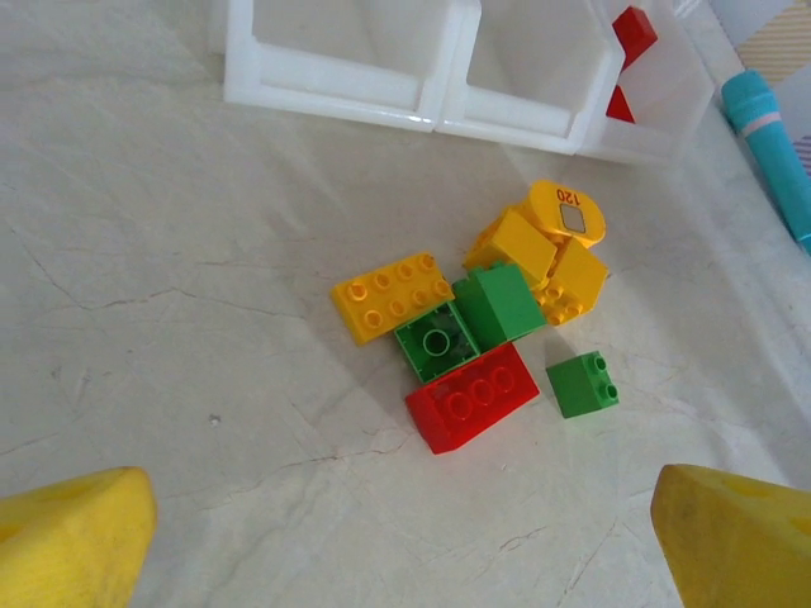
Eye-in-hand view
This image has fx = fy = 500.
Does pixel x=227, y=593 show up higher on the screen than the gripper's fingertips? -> No.
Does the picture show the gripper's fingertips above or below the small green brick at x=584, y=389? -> Below.
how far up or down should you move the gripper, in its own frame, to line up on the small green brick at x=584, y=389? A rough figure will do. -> 91 mm down.
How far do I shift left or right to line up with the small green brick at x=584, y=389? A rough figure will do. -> 104 mm right.
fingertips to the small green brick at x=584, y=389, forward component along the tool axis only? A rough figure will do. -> 161 mm.
